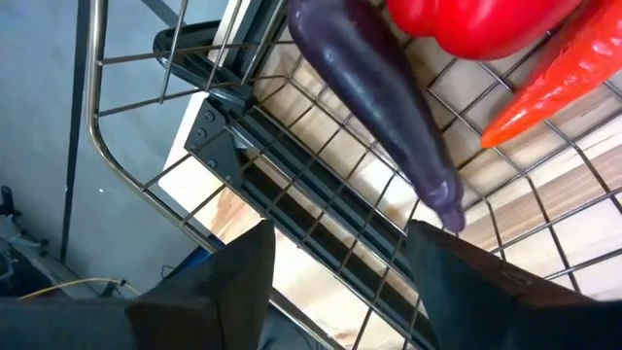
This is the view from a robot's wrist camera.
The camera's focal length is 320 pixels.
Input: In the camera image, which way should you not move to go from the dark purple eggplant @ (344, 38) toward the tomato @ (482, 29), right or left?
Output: left
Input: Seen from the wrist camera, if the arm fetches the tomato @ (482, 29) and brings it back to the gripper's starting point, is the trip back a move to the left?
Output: yes
